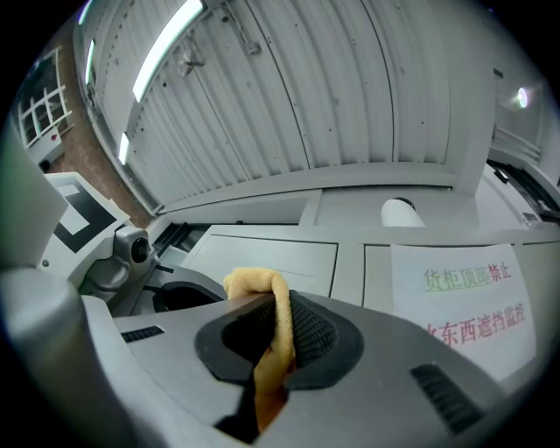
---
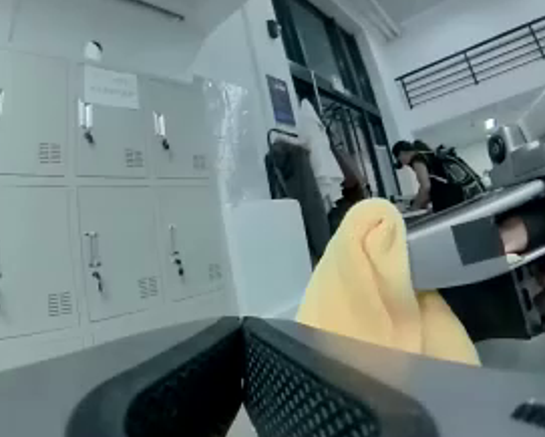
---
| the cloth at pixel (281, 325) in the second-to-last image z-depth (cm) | 8.3 |
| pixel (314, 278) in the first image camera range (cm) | 13.7 |
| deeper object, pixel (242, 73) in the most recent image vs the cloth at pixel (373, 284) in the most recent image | pixel (242, 73) in the most recent image |
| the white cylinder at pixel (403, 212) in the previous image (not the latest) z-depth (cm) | 16.9 |
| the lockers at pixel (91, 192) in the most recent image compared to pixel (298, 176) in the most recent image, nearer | lockers at pixel (91, 192) in the most recent image |
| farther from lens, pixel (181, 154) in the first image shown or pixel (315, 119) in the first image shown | pixel (181, 154) in the first image shown |
